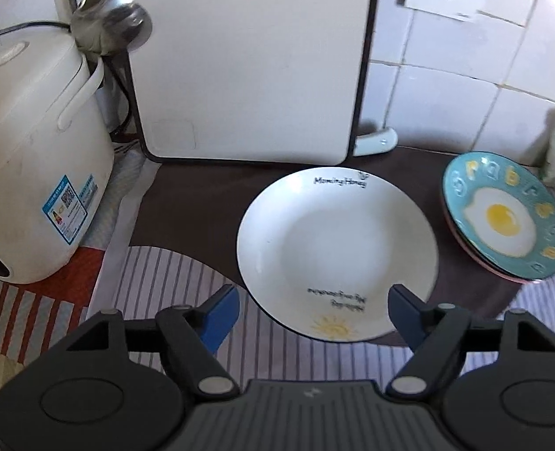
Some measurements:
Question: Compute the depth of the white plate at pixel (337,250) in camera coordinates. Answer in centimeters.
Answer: 33.8

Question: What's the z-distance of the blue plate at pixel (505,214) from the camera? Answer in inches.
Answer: 13.9

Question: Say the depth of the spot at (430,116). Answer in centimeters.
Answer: 40.2

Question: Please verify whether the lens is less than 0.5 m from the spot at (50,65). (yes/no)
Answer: Yes

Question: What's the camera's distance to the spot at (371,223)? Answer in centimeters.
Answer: 35.3

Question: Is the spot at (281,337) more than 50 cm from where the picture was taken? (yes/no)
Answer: No

